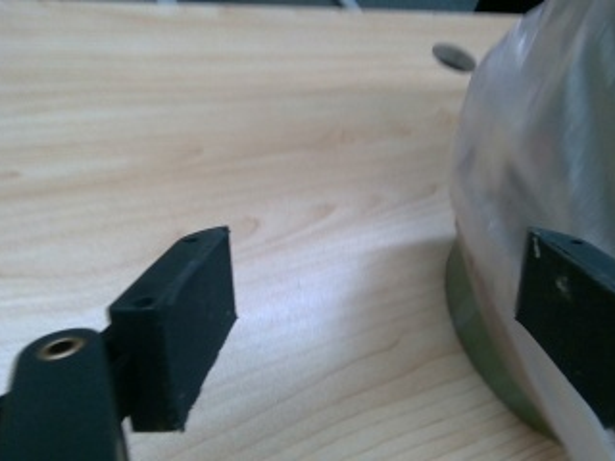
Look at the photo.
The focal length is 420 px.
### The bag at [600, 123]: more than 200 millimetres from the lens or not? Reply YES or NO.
NO

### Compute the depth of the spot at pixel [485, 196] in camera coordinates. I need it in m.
I'd estimate 0.160 metres.

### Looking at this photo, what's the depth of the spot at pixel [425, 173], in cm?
About 30.5 centimetres from the camera.

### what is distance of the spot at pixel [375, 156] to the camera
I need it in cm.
30.3 centimetres from the camera.

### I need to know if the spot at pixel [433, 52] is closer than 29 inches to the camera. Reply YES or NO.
YES

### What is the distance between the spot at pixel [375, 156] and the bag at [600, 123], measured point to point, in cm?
Close to 18.6 centimetres.

